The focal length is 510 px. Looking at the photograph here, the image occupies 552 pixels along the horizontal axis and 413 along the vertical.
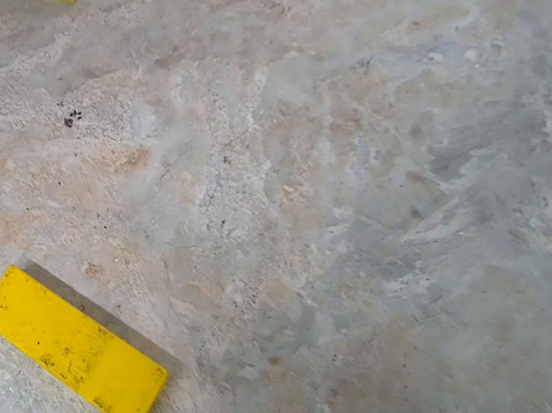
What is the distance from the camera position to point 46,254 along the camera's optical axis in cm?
24.6

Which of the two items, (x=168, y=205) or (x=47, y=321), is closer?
(x=47, y=321)

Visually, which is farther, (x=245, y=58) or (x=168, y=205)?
(x=245, y=58)

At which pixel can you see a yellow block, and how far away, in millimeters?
[75, 348], 221 millimeters

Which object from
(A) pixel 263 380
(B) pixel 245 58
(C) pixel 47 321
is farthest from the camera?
(B) pixel 245 58

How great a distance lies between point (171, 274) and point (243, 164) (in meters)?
0.067

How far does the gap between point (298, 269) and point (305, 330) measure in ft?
0.088

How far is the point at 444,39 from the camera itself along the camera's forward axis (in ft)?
1.057

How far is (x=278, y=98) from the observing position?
0.297 meters

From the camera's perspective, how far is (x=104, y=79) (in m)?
0.287

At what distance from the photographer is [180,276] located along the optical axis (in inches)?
10.04

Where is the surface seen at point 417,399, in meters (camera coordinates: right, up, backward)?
(0.054, -0.077, -0.254)

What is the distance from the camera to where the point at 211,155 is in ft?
0.919

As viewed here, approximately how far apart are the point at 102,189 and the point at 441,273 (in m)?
0.163

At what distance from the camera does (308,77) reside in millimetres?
304

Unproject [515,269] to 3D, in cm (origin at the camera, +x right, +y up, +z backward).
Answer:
(9.6, -2.6, -28.1)

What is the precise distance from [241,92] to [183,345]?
13.2cm

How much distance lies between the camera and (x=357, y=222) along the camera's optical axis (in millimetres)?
278
